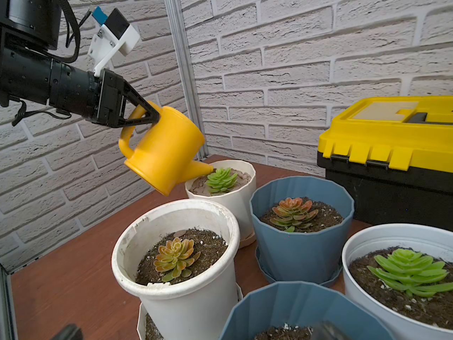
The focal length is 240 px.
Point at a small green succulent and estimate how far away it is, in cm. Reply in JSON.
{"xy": [412, 270], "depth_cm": 23.2}
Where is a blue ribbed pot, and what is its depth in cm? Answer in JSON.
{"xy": [301, 256], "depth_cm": 31.1}
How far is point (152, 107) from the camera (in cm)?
38.6
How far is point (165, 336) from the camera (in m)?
0.330
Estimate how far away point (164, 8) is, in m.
0.767
